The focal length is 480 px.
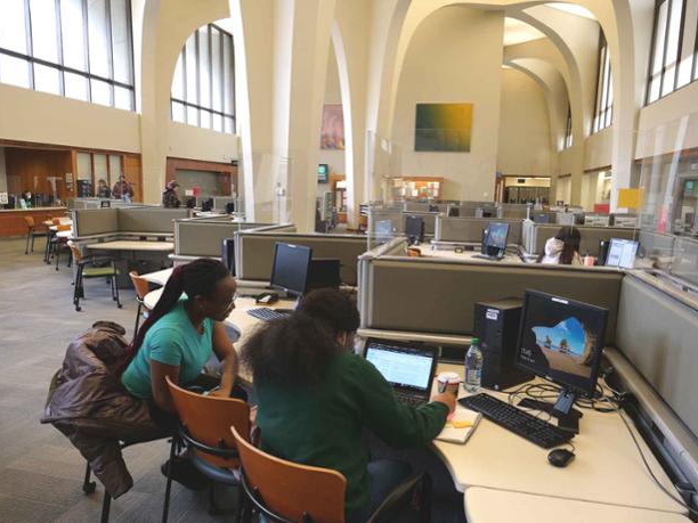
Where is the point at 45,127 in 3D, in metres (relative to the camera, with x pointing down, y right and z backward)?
(-3.40, -7.68, -12.11)

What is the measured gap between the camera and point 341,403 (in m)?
1.42

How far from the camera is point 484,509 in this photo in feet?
4.47

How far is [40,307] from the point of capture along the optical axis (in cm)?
602

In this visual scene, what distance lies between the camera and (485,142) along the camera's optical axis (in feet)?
53.8

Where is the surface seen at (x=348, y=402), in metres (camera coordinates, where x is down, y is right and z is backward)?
(0.42, 0.00, -1.43)

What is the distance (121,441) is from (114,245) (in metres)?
4.97

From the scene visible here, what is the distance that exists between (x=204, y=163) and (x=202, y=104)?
2282mm

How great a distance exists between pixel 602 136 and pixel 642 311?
15.7 metres

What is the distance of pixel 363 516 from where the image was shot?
150cm

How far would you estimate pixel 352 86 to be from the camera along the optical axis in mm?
13993

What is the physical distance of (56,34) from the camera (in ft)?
41.2

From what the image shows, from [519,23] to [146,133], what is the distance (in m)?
14.0

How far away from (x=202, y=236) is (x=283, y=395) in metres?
3.96

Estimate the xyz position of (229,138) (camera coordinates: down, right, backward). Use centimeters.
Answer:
(-526, -509, -2050)

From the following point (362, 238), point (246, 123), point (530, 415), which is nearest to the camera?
point (530, 415)

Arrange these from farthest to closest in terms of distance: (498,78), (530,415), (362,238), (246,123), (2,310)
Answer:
1. (498,78)
2. (246,123)
3. (2,310)
4. (362,238)
5. (530,415)

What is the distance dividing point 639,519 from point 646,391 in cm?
63

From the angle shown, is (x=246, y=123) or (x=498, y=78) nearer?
(x=246, y=123)

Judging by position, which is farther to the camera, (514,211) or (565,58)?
(565,58)

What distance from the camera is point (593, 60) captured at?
16897 mm

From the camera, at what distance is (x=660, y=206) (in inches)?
153
